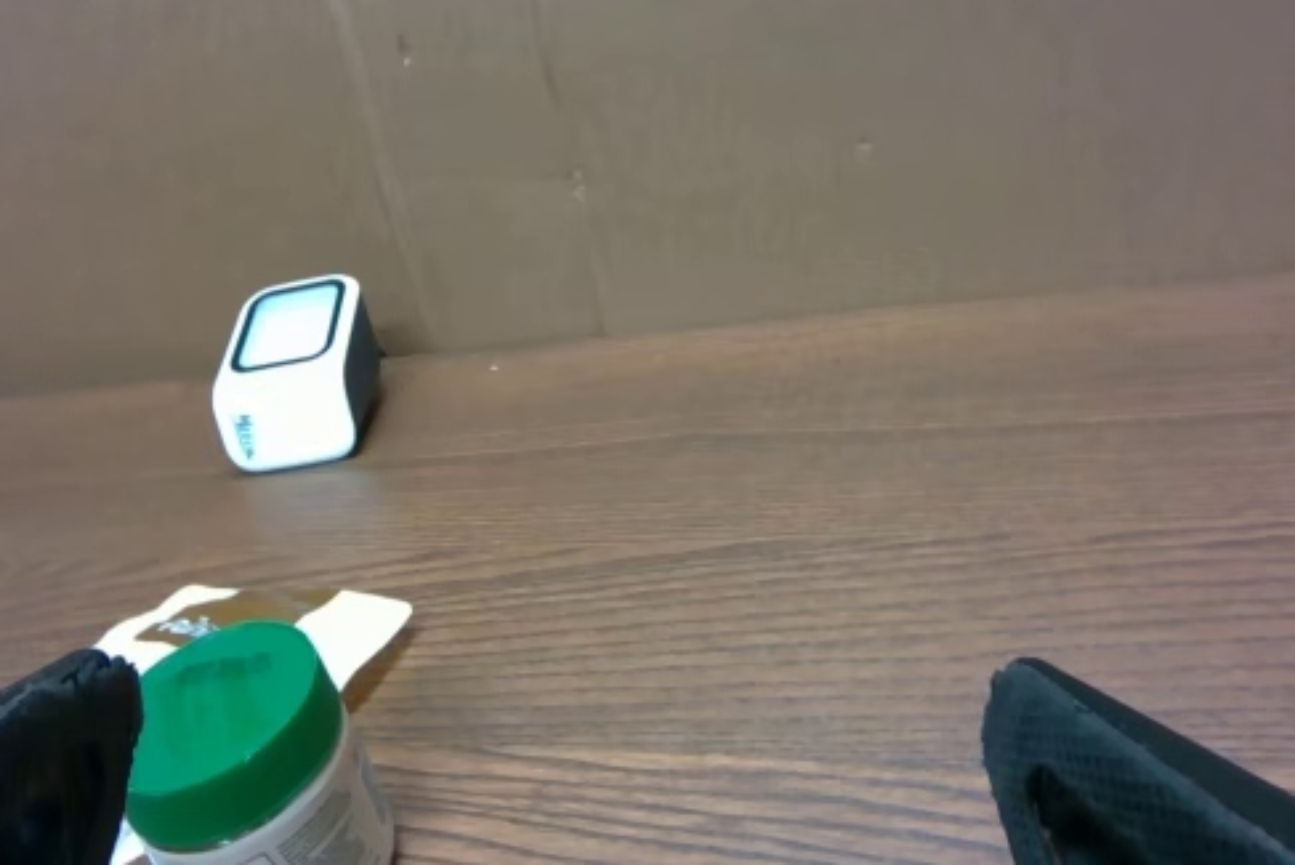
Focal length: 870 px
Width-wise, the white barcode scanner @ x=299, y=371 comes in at 10.9 centimetres.
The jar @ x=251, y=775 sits 23.4 centimetres from the camera.
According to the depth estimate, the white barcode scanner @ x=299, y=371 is 55.2 centimetres from the camera.
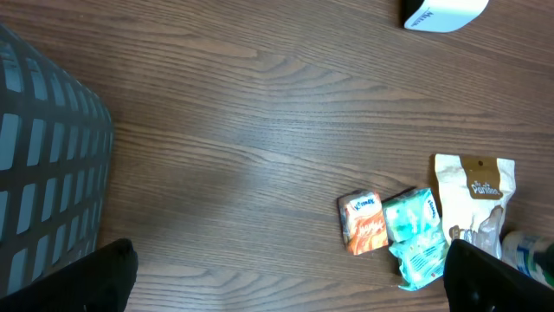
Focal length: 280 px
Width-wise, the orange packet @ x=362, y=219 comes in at 5.5 centimetres.
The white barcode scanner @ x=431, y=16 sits 36.6 centimetres from the camera.
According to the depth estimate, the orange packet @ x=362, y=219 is 36.2 centimetres from the camera.
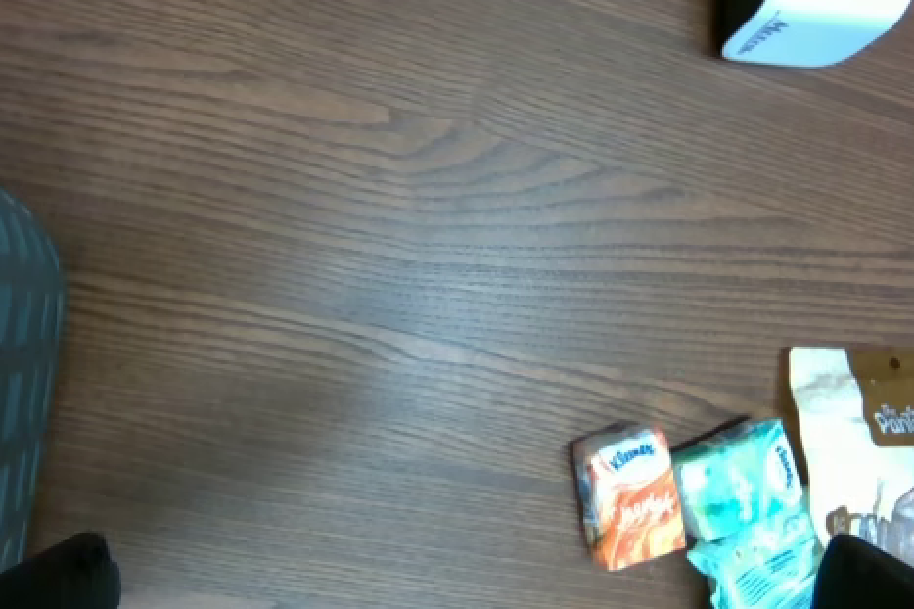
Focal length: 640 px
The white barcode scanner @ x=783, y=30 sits 36.6 centimetres from the camera.
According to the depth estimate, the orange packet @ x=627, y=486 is 36.2 centimetres from the camera.
